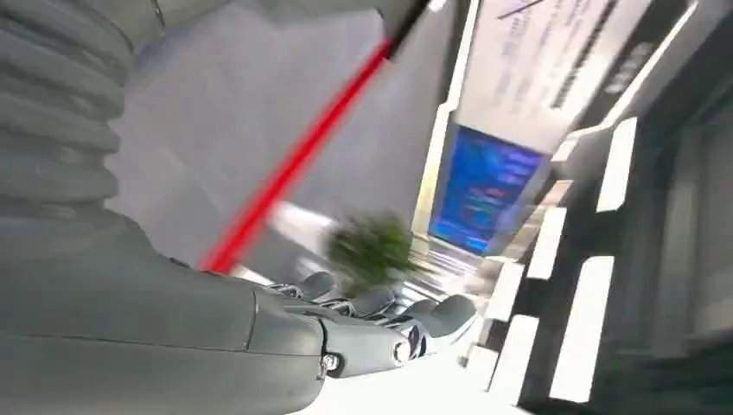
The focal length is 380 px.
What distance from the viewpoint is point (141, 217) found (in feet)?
5.299
